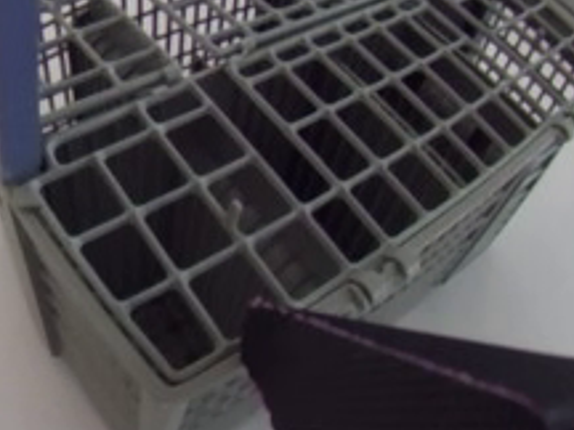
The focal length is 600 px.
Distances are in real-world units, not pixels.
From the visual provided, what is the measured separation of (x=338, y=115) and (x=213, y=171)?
0.147 ft

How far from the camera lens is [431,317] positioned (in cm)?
27.7

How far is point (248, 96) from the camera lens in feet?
0.53

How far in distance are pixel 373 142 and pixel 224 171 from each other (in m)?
0.05

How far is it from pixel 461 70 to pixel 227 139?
0.09 metres

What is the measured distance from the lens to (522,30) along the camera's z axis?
21.0cm

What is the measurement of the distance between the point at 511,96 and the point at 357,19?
5.7 cm

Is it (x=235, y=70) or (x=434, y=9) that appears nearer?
(x=235, y=70)

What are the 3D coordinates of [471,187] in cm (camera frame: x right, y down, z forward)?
(5.1, -0.7, 16.0)

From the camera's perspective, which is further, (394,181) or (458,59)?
(458,59)

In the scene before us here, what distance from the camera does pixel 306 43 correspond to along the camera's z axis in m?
0.18

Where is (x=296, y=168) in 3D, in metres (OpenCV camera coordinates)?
(0.003, -0.012, 0.156)

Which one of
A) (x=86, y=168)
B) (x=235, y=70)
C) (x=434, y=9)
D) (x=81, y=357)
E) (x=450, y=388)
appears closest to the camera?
(x=450, y=388)

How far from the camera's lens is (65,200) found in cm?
13.5

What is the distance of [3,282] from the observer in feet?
0.78

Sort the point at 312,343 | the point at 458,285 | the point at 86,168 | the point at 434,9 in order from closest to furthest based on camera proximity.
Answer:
the point at 312,343 → the point at 86,168 → the point at 434,9 → the point at 458,285

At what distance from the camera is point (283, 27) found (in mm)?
178

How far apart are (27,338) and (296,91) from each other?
0.15 metres

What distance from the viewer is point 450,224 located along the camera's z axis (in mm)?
154

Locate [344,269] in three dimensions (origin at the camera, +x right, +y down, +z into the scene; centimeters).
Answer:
(1.3, 1.1, 12.9)

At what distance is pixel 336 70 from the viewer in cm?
17.4

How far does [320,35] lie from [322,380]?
12.2 centimetres

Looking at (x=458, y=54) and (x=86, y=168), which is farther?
(x=458, y=54)
